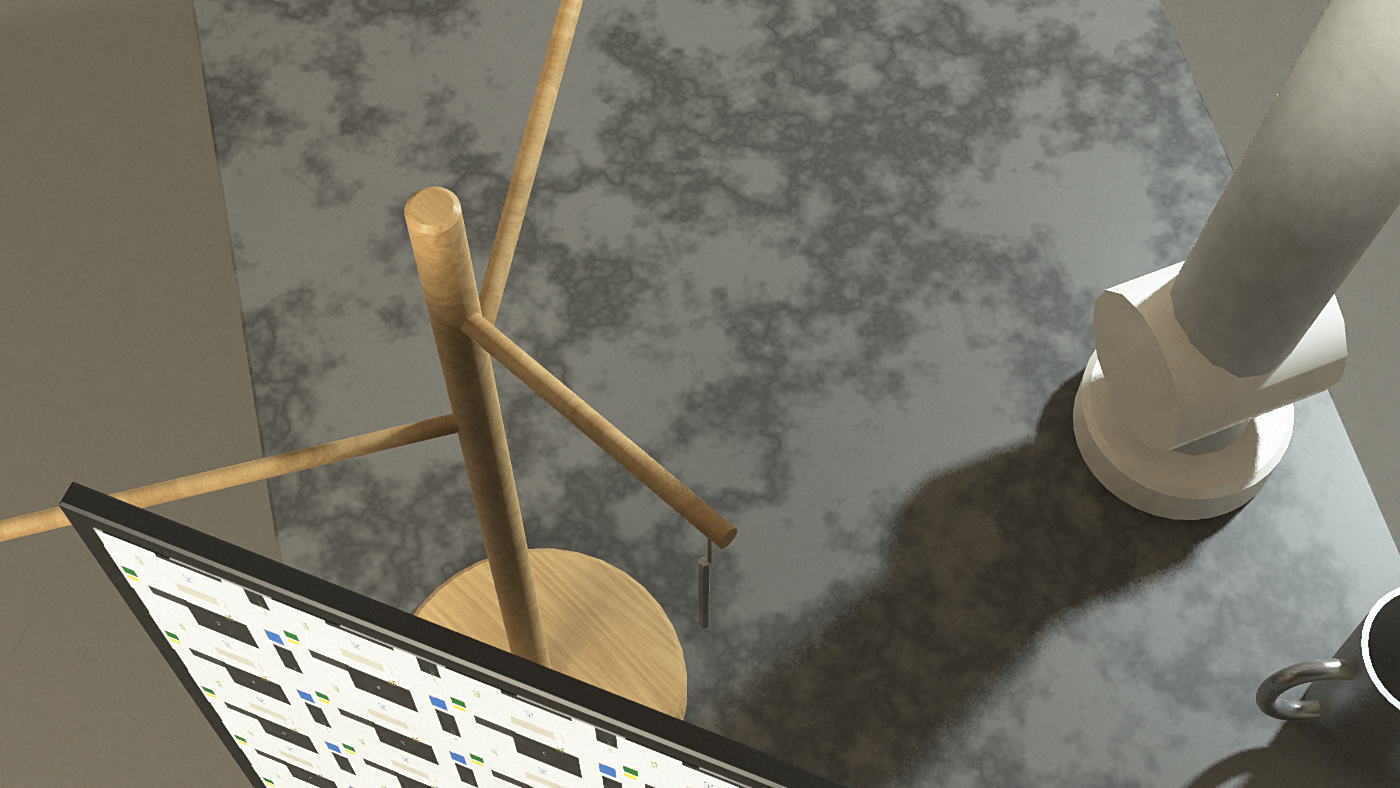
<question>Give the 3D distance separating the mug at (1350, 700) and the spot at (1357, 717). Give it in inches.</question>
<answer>0.3</answer>
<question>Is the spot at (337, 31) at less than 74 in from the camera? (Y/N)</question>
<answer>Y.</answer>
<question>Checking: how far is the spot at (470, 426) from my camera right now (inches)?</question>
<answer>29.1</answer>
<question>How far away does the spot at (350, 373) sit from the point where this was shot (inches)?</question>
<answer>44.1</answer>
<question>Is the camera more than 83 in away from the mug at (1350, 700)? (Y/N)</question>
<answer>N.</answer>
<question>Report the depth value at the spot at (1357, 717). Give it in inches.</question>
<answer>37.7</answer>
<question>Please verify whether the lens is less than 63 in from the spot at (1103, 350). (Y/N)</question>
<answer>Y.</answer>
